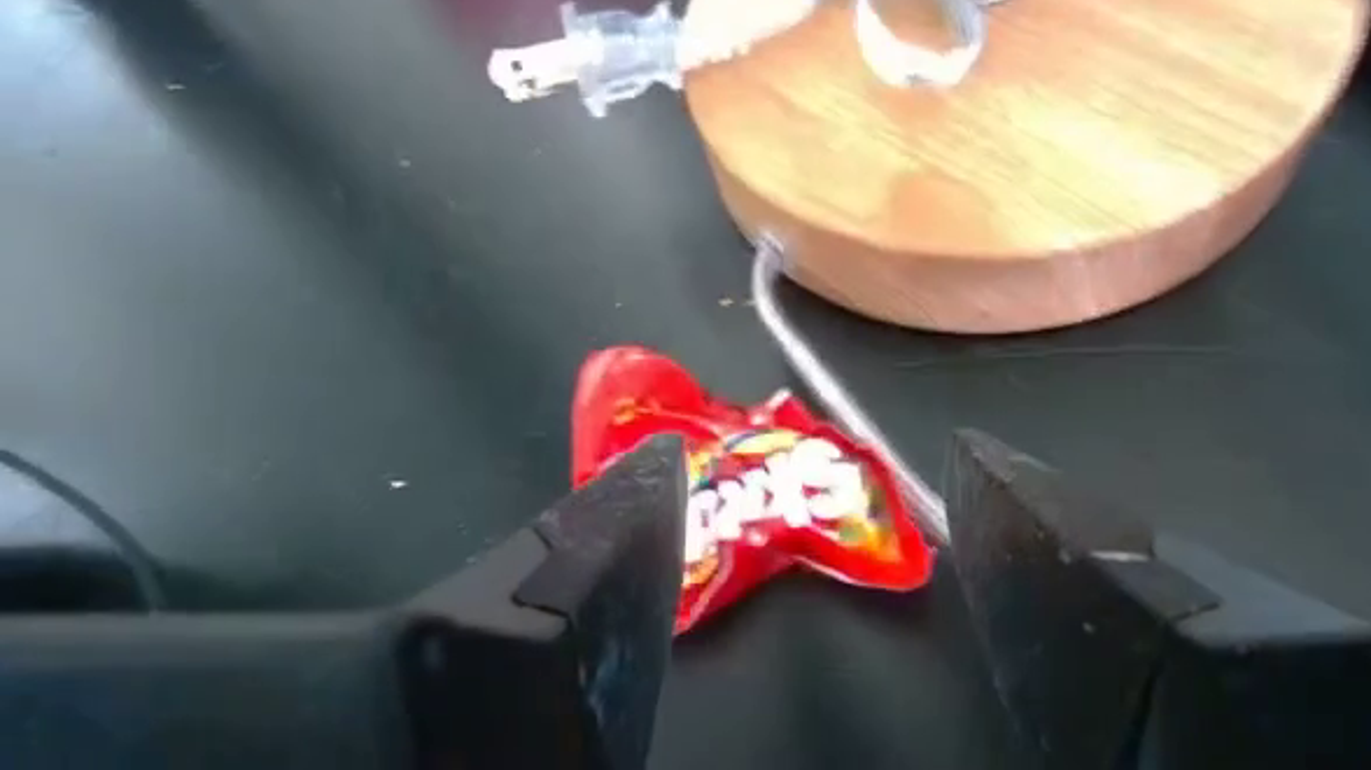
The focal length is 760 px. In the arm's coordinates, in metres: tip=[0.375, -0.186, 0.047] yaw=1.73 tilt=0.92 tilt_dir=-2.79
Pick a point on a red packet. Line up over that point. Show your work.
Red packet: at (747, 502)
Going straight down, the gripper lands at: (840, 527)
Error right in the picture ≈ -0.016 m
Error up in the picture ≈ 0.005 m
Picture right, in the arm's axes = (cos(yaw), sin(yaw)) = (cos(1.73), sin(1.73)) = (-0.159, 0.987)
Picture up, in the arm's axes = (-sin(yaw), cos(yaw)) = (-0.987, -0.159)
Move = error right × picture right + error up × picture up = -0.016 × (-0.159, 0.987) + 0.005 × (-0.987, -0.159) = (-0.002, -0.017) m
Goal = tip + move = (0.375, -0.186) + (-0.002, -0.017) = (0.373, -0.203) m
Length of the move = √((-0.002)² + (-0.017)²) = 0.017 m
Lined up before moving (within 0.02 m)? 0.017 < 0.02, so yes
